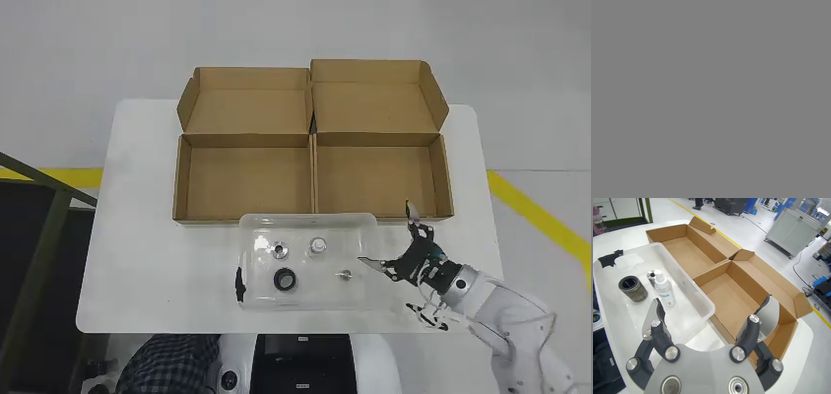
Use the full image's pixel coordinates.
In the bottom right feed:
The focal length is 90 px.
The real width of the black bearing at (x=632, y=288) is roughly 5 cm.
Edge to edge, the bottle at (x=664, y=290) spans 4 cm.
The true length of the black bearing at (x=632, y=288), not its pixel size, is 8 cm.
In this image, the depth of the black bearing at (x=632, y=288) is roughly 23 cm.
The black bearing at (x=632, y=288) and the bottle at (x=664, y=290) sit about 9 cm from each other.
